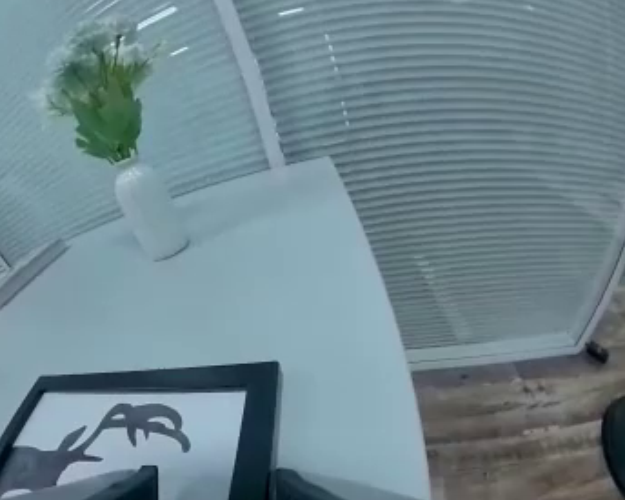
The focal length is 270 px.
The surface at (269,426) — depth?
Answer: 4.0 inches
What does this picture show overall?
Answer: A white table by glass partitions with blinds holds a vase of white flowers and a black-framed picture, with a wood-look floor visible beside it.
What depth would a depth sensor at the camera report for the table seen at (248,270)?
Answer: 9.9 inches
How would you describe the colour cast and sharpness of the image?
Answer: Cool bluish-green tint, slightly soft
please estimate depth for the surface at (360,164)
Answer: 25.9 inches
